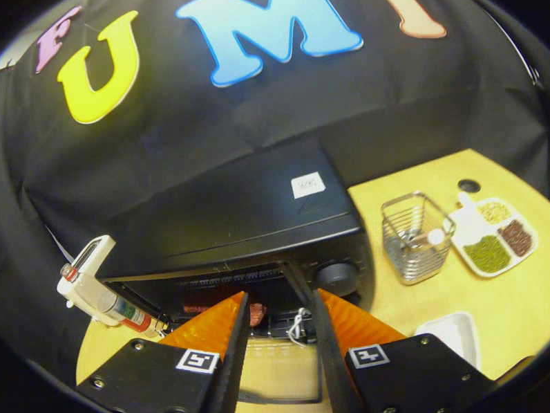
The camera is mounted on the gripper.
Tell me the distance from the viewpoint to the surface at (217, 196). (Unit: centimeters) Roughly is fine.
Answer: Looks like 27 centimeters.
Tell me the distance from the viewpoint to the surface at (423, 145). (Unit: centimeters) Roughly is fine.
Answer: Looks like 43 centimeters.
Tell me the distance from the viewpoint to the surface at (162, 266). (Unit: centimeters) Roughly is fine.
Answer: Looks like 18 centimeters.
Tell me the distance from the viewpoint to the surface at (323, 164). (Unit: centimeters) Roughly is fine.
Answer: Looks like 24 centimeters.
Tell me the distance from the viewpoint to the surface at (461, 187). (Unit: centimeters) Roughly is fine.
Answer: Looks like 34 centimeters.
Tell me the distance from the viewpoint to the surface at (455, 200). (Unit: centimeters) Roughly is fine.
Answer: Looks like 32 centimeters.
